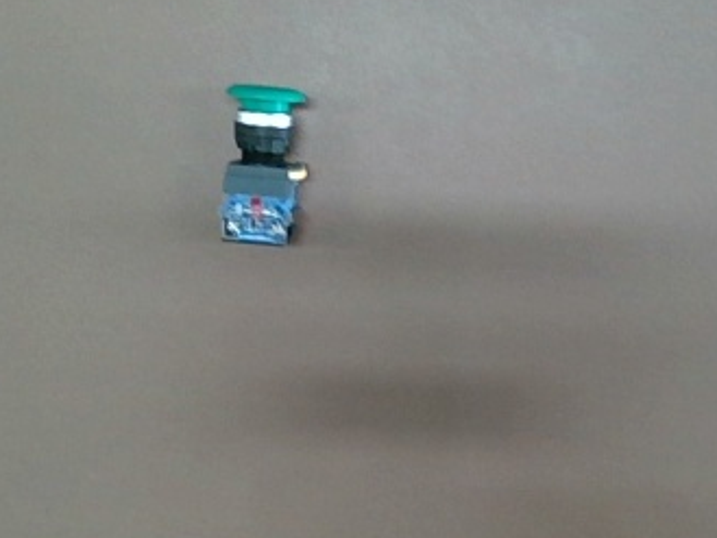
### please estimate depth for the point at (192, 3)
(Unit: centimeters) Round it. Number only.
45

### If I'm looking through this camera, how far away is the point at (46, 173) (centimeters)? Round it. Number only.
47

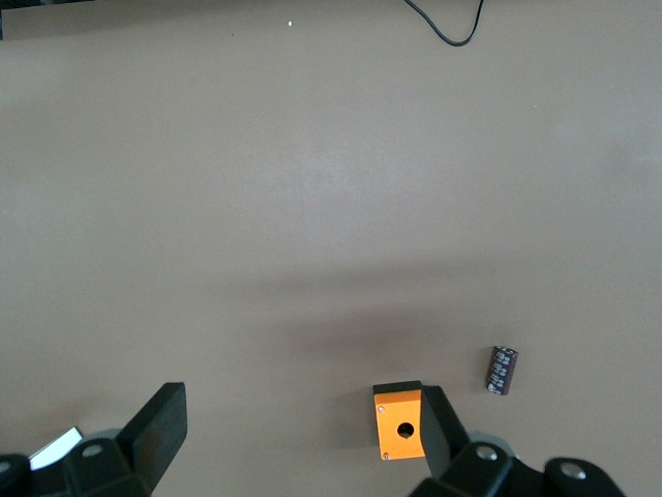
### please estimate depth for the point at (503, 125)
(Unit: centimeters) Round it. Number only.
54

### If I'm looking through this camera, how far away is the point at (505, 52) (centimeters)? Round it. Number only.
53

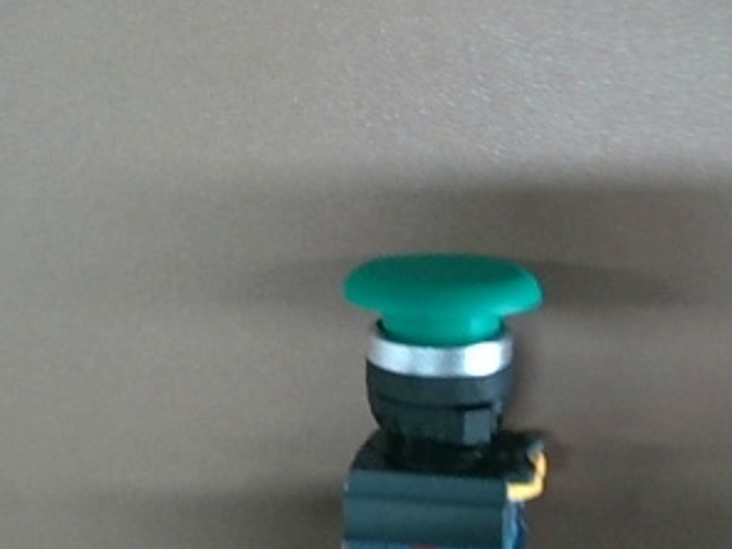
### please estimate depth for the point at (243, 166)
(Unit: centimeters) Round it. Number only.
22

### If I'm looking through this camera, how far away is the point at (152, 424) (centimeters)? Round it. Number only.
23

